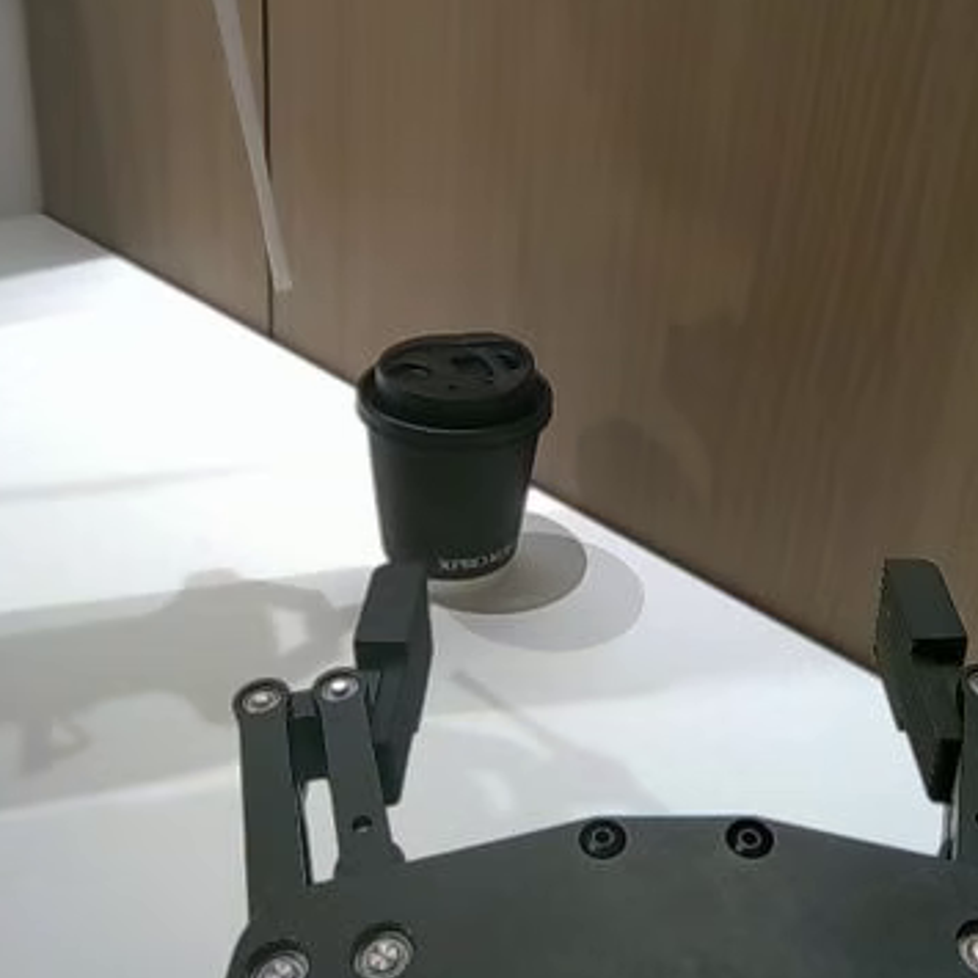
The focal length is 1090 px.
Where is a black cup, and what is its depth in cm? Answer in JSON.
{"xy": [455, 403], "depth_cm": 46.0}
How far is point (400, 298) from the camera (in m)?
0.650
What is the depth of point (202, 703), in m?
0.431
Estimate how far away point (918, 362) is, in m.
0.433
